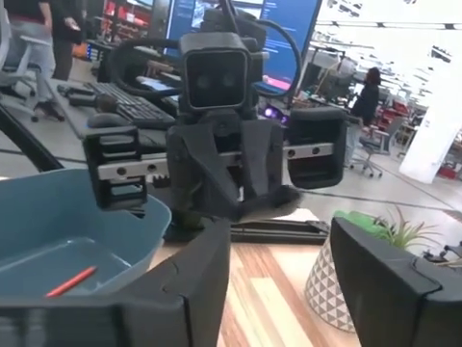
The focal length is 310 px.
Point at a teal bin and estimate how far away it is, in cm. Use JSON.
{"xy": [29, 231], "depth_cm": 42.4}
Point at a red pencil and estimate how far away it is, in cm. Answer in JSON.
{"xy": [69, 284], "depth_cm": 40.6}
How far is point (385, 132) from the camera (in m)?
5.513
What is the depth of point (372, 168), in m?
5.621
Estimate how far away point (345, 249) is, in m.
0.093
